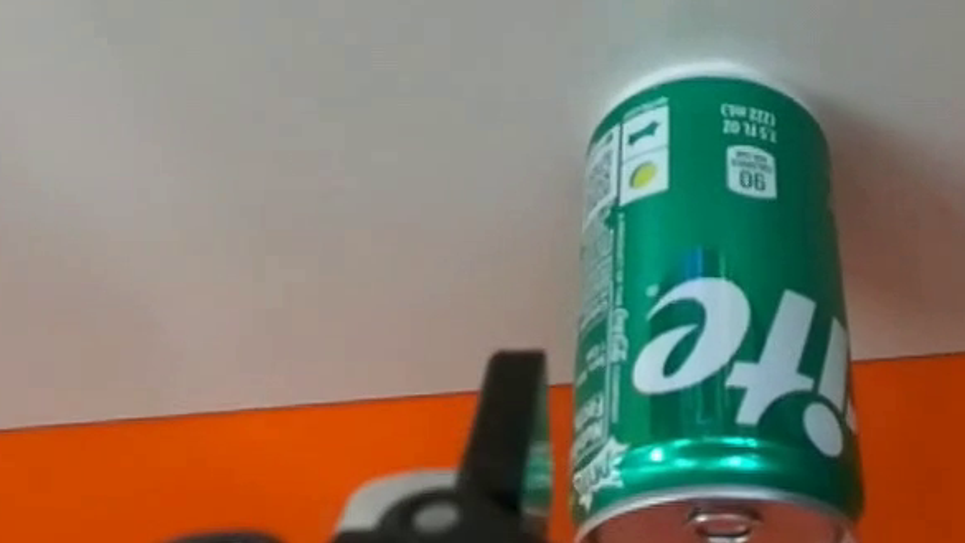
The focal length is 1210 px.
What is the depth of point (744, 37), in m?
0.256
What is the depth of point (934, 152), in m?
0.283
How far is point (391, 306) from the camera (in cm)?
33.5
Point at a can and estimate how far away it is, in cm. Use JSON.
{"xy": [711, 453], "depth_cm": 20.6}
